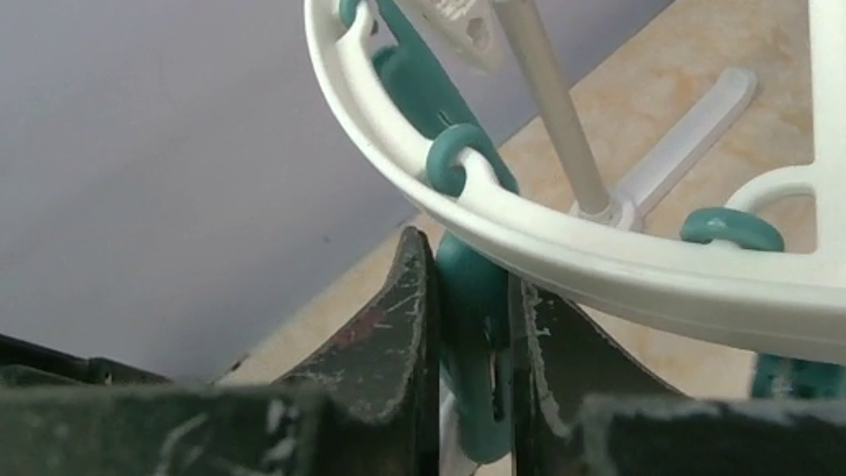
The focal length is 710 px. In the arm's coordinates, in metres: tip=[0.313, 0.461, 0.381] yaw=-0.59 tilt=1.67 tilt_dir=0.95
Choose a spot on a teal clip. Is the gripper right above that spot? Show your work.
Teal clip: pixel (787, 378)
Going straight down, the gripper lands at: (486, 247)
Gap right in the image ≈ 0.049 m
Gap up in the image ≈ -0.048 m
Image right, in the arm's axes = (cos(yaw), sin(yaw)) = (cos(-0.59), sin(-0.59)) = (0.831, -0.556)
Image up, in the arm's axes = (-sin(yaw), cos(yaw)) = (0.556, 0.831)
Move = gap right × image right + gap up × image up = 0.049 × (0.831, -0.556) + (-0.048) × (0.556, 0.831) = (0.014, -0.067) m
Goal = tip + move = (0.313, 0.461) + (0.014, -0.067) = (0.327, 0.394) m
Distance to move = √(0.014² + (-0.067)²) = 0.068 m
Lined up (within 0.02 m)? 0.068 ≥ 0.02, so no
